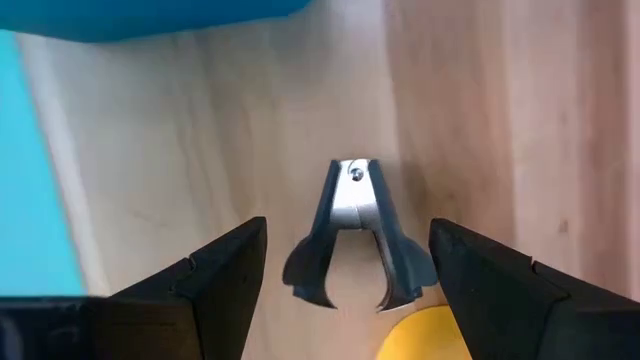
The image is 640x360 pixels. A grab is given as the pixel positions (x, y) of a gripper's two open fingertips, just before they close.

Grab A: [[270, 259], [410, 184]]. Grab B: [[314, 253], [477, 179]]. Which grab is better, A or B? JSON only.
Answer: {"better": "A", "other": "finger_hits_object"}

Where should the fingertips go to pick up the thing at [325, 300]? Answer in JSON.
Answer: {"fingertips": [[267, 270], [426, 201]]}

